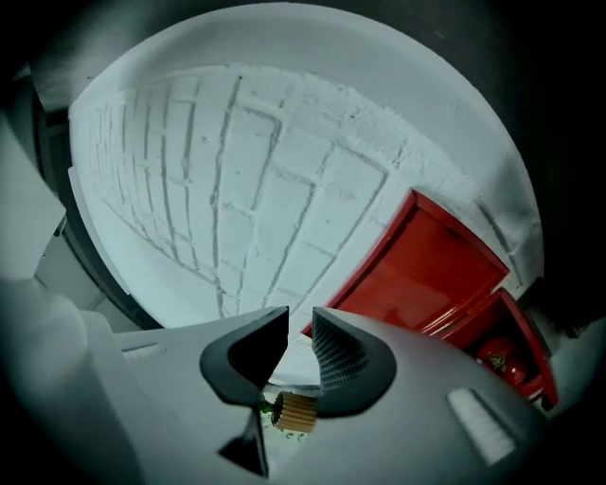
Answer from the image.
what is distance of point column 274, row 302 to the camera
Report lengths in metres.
0.26
